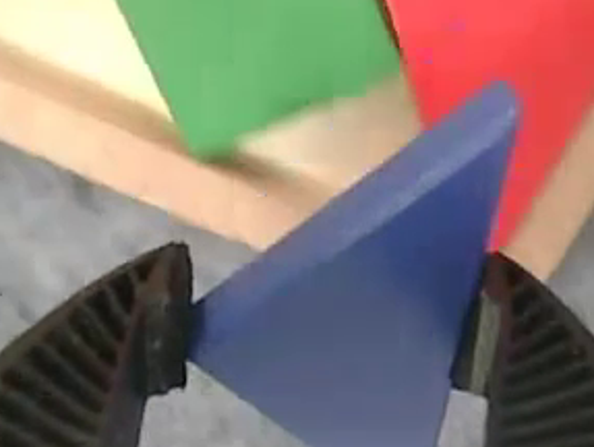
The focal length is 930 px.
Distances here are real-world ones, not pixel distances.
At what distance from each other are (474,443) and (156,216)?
0.074 metres

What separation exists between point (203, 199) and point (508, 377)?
6.2 centimetres

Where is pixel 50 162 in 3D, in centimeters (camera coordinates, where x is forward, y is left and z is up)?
(15.5, 4.1, 1.0)

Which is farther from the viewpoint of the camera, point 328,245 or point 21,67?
point 21,67

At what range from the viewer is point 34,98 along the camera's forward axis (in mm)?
143

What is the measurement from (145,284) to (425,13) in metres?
0.058

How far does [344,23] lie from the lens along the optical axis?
0.137 meters

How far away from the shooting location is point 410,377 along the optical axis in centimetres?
12.4

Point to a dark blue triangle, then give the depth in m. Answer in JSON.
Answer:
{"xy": [361, 338], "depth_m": 0.118}

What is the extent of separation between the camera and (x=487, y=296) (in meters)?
0.113

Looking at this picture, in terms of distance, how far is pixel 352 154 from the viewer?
0.150 metres

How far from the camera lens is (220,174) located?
0.147m

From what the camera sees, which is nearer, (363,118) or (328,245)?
(328,245)

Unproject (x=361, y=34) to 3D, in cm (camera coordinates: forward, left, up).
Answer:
(13.8, -1.0, 2.8)

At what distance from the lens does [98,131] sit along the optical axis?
0.145 meters

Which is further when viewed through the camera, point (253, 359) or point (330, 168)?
point (330, 168)

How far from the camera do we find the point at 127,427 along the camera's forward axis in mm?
101

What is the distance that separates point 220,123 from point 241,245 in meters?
0.028
